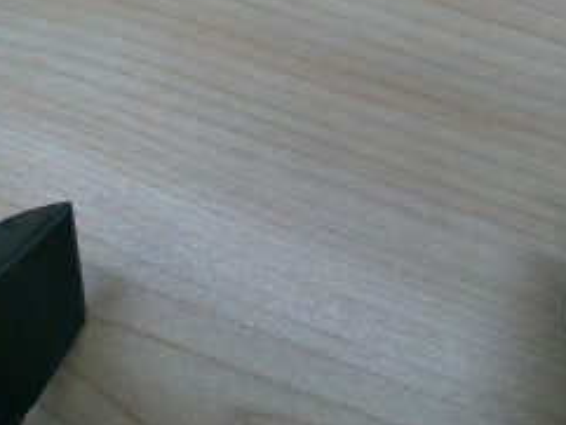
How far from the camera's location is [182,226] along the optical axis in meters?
0.105

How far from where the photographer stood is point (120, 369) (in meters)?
0.094

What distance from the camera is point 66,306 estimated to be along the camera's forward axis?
79 mm

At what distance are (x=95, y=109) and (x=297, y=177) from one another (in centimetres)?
5.0

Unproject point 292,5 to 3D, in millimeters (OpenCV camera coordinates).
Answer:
(2, -54, 130)

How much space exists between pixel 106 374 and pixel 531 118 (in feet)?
0.343

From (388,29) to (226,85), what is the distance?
0.044 m

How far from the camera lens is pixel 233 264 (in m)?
0.102

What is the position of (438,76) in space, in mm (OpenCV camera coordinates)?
(37, -33, 120)

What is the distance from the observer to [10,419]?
6.7cm

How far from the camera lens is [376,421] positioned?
0.090m

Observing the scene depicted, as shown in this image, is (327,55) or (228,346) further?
(327,55)

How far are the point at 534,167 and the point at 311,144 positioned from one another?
49 millimetres

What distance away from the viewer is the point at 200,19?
5.03 inches

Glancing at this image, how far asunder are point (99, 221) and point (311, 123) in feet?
0.165

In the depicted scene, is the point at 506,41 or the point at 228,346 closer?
the point at 228,346

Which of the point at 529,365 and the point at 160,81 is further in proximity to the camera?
the point at 160,81

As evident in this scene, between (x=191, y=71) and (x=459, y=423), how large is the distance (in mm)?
93

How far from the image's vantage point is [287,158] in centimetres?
11.1

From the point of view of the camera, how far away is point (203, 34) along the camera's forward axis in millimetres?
126

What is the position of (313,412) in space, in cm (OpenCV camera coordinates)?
(0.5, 3.5, 9.1)
